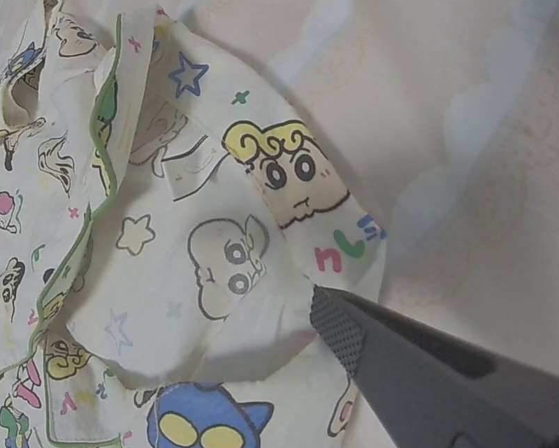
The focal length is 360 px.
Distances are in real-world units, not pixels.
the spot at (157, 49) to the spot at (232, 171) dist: 8 cm
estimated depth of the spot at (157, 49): 15 cm
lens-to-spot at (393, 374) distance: 8 cm
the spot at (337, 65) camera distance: 13 cm
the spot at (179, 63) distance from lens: 16 cm
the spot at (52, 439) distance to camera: 14 cm
